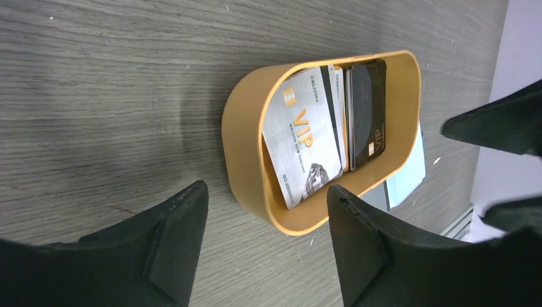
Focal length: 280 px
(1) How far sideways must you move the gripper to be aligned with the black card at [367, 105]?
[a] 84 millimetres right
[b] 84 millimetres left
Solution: [a] 84 millimetres right
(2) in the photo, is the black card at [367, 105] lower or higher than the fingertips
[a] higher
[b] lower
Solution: [a] higher
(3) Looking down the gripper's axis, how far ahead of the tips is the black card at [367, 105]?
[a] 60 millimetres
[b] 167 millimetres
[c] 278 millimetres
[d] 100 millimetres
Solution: [d] 100 millimetres
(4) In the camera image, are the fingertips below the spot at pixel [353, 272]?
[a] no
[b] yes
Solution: [a] no
